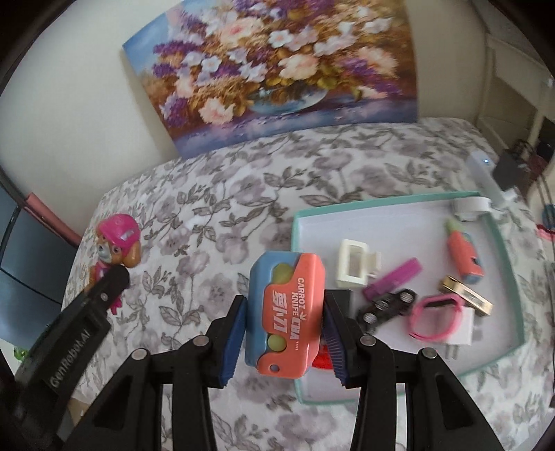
* **viewer distance to the purple bar near (x=392, y=279) (meters):** 0.22
* **foreground pick, the white clip near (x=353, y=268) vs the black toy car near (x=389, y=307):** black toy car
* **3D distance between the white clip near (x=353, y=268) and the black toy car near (x=389, y=307) (meters):** 0.06
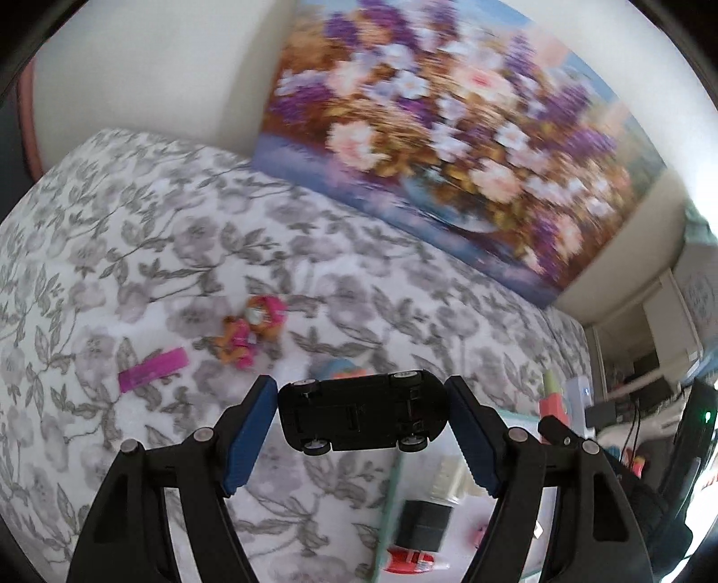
* **viewer distance to the flower-patterned bed near (x=135, y=251) (meters):** 0.25
* **foreground pick, the flat magenta bar near (x=153, y=370) vs the black toy car near (x=361, y=415):** black toy car
* **3D distance between the black toy car near (x=361, y=415) and the flat magenta bar near (x=153, y=370) (meters):** 0.22
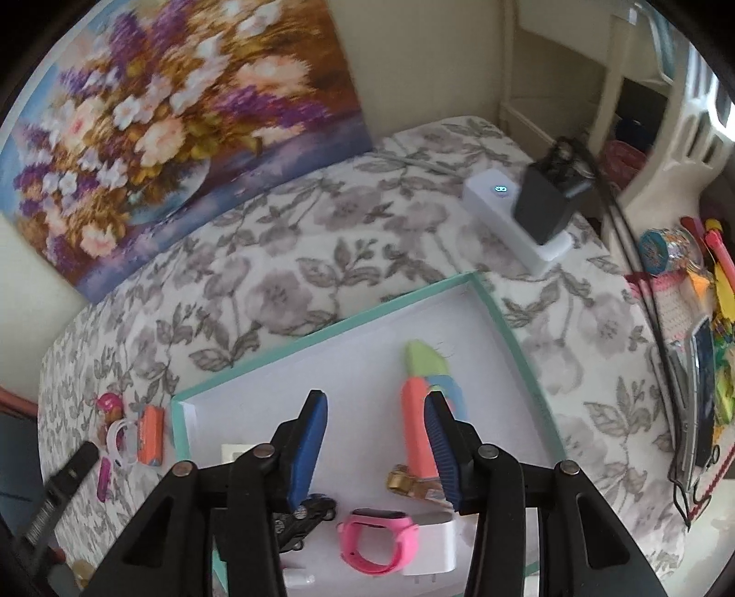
* **viewer distance to the black charger near (x=545, y=209) (meters):** 0.17
* **foreground pick, the floral cloth near (x=322, y=257) vs the white plug near (x=437, y=544):** white plug
* **3D distance between the floral cloth near (x=322, y=257) and the black charger near (x=545, y=209) (meters):** 0.21
